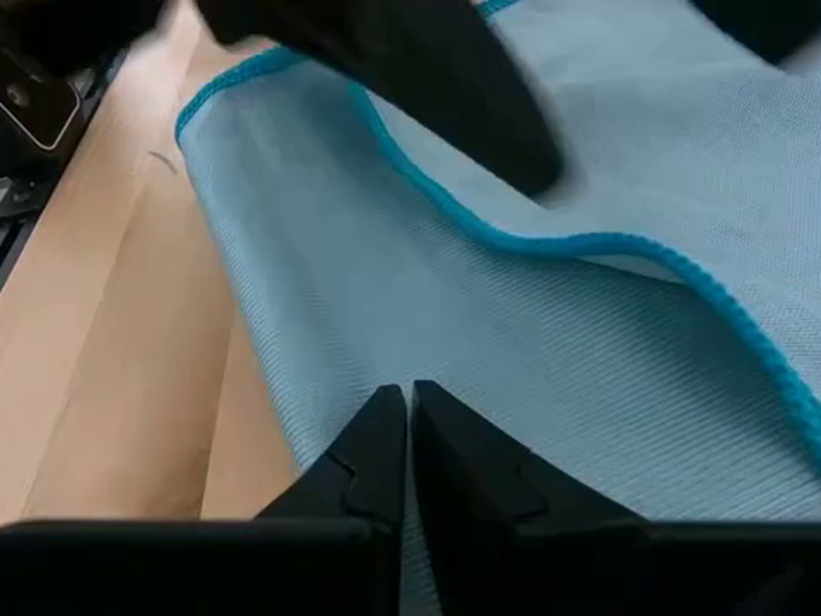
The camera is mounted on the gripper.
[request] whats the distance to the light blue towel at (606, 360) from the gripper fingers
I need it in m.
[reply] Around 0.039 meters, I'd say.
